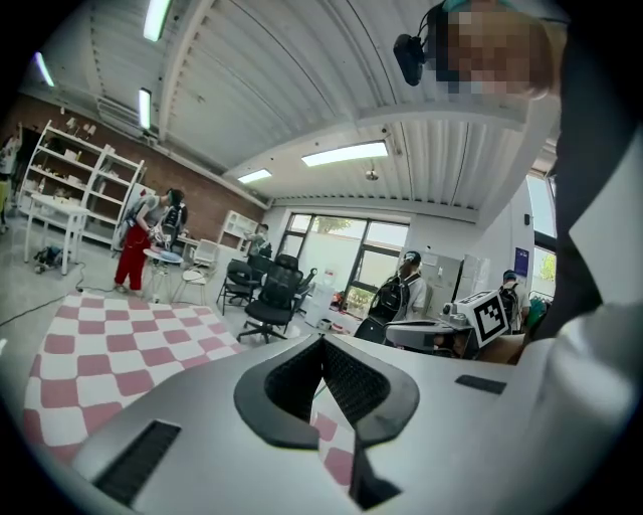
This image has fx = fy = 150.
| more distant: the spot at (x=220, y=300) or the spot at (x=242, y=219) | The spot at (x=242, y=219) |
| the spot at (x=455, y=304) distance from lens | 0.21m |
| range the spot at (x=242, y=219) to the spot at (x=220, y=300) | 2.87m |
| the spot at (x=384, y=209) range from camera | 2.93m |
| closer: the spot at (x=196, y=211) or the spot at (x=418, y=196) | The spot at (x=418, y=196) |
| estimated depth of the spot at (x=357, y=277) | 3.31m |
